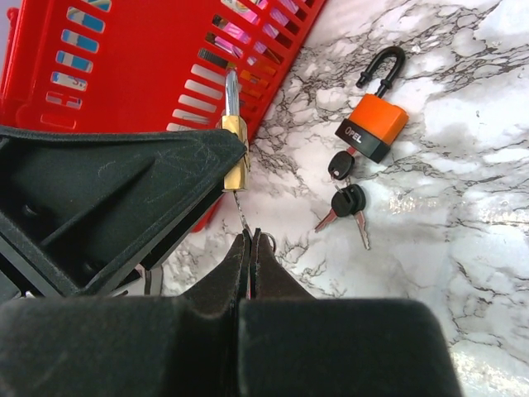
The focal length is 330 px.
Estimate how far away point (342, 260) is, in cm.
27.3
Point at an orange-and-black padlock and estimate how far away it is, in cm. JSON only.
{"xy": [375, 121], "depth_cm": 24.5}
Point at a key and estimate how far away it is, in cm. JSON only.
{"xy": [342, 163], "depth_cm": 26.7}
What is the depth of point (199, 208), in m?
0.164
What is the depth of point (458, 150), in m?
0.217
